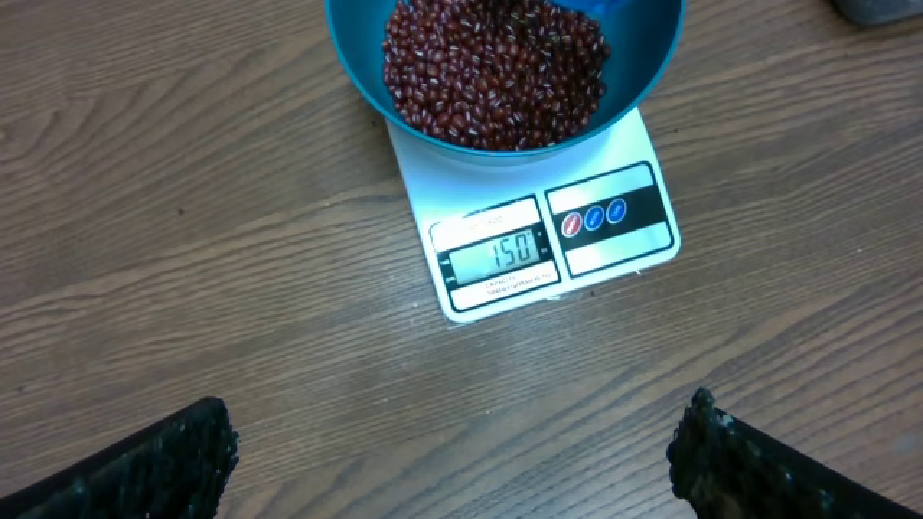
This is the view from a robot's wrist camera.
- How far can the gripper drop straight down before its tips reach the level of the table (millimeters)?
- 199 millimetres
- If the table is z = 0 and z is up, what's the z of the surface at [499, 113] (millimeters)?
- 61 millimetres
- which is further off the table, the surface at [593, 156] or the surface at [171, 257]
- The surface at [593, 156]
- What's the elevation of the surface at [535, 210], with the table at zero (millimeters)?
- 20 millimetres
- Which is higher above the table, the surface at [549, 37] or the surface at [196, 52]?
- The surface at [549, 37]
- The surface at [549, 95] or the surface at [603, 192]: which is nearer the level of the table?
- The surface at [603, 192]
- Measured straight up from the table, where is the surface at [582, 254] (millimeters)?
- 16 millimetres
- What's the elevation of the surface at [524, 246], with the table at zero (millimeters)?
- 17 millimetres
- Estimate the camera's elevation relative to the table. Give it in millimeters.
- 298 millimetres
